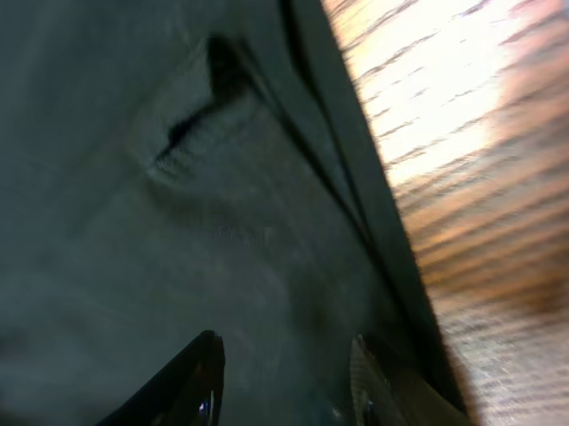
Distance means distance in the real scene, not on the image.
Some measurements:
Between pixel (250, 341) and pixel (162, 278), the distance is 2.0 inches.
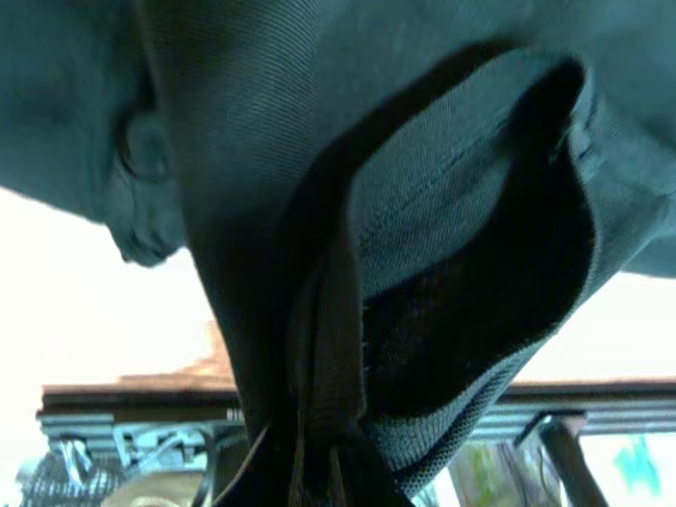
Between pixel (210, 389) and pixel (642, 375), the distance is 14.1 inches.
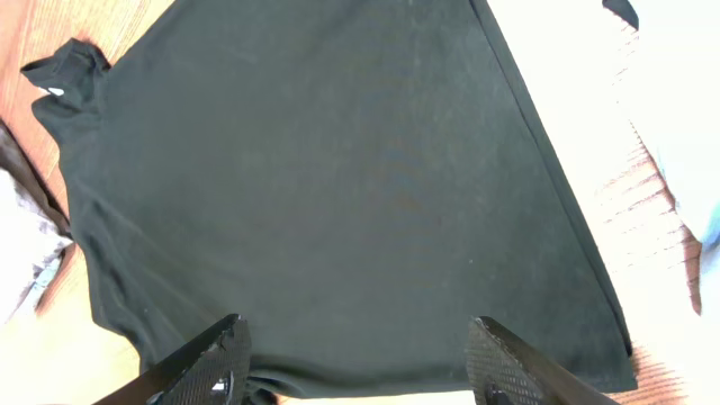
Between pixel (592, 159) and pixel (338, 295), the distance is 9.2 inches.
